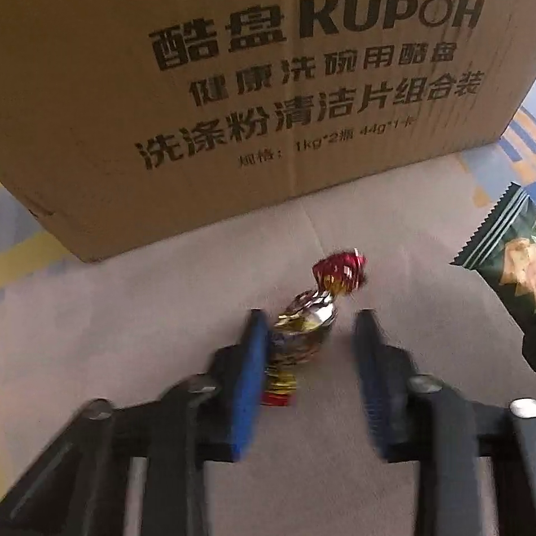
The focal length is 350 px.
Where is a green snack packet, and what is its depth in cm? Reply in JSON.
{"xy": [522, 253], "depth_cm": 9.5}
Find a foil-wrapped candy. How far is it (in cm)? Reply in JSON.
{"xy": [300, 330], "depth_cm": 10.9}
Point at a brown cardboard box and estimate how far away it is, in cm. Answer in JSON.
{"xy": [165, 42], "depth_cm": 7.0}
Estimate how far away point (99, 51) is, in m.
0.064
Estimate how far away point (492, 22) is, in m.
0.095
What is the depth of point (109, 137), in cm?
8.7
